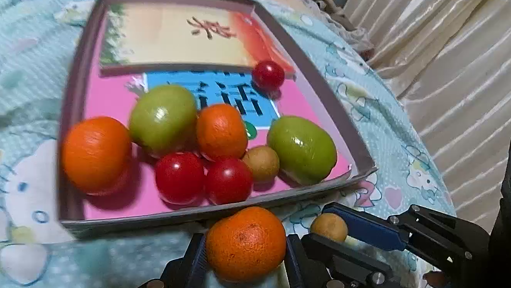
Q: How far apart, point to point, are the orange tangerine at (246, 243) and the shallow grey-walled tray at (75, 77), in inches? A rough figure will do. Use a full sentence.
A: Measured in 3D, the distance from the orange tangerine at (246, 243) to the shallow grey-walled tray at (75, 77) is 6 in.
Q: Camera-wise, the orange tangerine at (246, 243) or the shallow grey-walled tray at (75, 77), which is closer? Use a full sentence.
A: Comparing how far the orange tangerine at (246, 243) and the shallow grey-walled tray at (75, 77) are from the camera, the nearer is the orange tangerine.
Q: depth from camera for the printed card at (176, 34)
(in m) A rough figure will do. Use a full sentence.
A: Along the camera's viewing axis, the printed card at (176, 34) is 0.20 m out.
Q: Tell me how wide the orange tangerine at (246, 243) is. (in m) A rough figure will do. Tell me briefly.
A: Measured across, the orange tangerine at (246, 243) comes to 0.04 m.
